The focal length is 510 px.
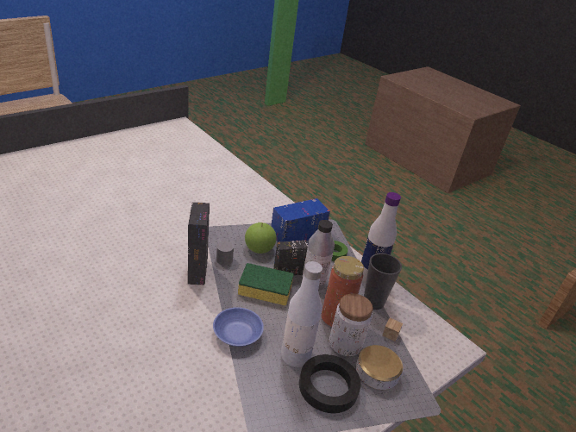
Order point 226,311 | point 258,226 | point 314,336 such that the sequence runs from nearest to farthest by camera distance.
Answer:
point 314,336, point 226,311, point 258,226

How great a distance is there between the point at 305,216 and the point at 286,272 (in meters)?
0.179

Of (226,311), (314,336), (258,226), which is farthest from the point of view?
(258,226)

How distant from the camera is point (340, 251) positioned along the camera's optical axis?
1.283m

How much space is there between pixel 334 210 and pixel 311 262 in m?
2.005

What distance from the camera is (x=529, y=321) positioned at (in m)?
2.330

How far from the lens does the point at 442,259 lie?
103.22 inches

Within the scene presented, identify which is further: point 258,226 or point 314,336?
point 258,226

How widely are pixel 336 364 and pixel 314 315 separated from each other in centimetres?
13.3

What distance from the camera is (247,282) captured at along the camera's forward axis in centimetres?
110.0

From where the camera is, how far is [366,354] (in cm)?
97.9

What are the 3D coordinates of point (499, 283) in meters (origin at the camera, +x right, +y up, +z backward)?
(1.038, -0.331, -2.525)

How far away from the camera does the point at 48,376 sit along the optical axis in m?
0.888

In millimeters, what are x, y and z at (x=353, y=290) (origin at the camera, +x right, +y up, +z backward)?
(130, -147, -1008)

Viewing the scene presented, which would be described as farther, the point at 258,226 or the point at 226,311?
the point at 258,226

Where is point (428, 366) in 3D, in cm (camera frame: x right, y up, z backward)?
(28.0, -30.1, -102.2)

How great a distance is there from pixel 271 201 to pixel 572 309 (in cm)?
177.7

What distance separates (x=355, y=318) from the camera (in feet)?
3.118

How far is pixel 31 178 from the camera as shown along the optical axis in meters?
1.383

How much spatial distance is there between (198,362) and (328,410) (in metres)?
0.257

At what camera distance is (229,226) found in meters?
1.317

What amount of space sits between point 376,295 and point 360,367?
19.0 centimetres
